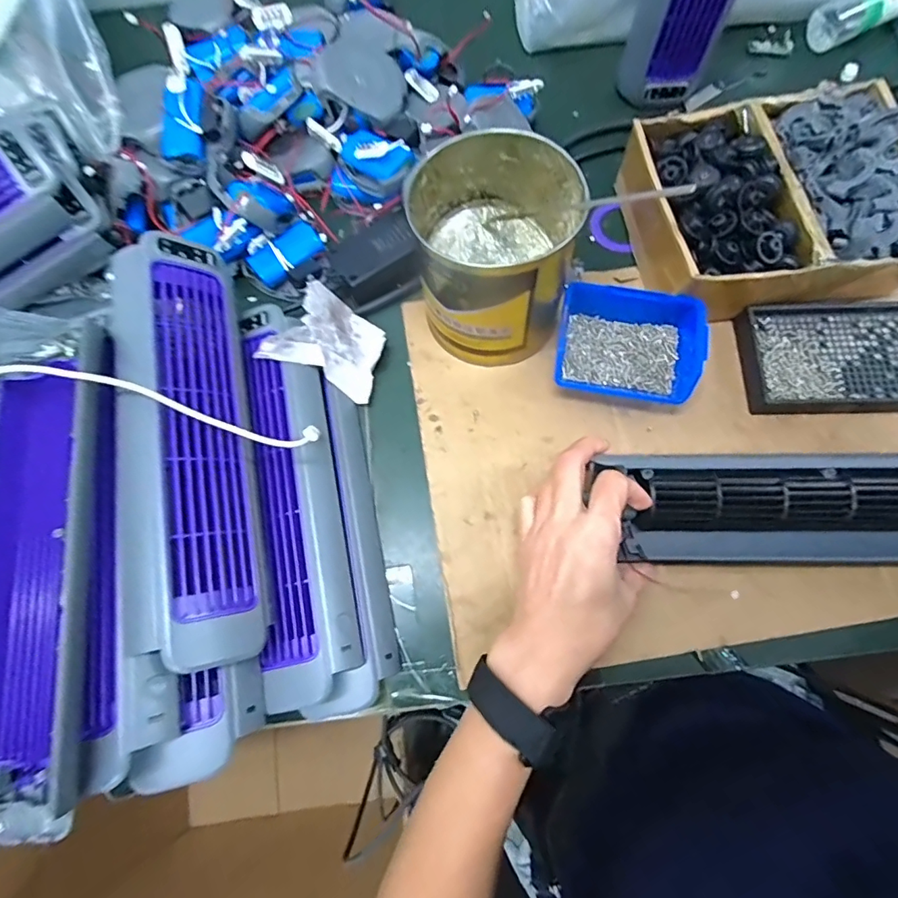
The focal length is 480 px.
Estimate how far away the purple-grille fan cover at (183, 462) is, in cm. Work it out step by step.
Edges: (166, 236), (200, 671)
True size ≈ 29.5 cm
Apparent size = √((200 - 166)² + (671 - 236)²) = 436 px
Distance = focal length × true size / apparent size = 480 × 29.5 / 436 = 32.5 cm
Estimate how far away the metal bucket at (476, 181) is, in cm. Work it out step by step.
Edges: (493, 128), (491, 367)
True size ≈ 18.8 cm
Apparent size = √((493 - 491)² + (367 - 128)²) = 239 px
Distance = focal length × true size / apparent size = 480 × 18.8 / 239 = 37.8 cm
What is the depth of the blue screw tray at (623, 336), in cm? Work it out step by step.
Edges: (557, 335), (708, 356)
True size ≈ 12.7 cm
Apparent size = √((708 - 557)² + (356 - 335)²) = 152 px
Distance = focal length × true size / apparent size = 480 × 12.7 / 152 = 40.1 cm
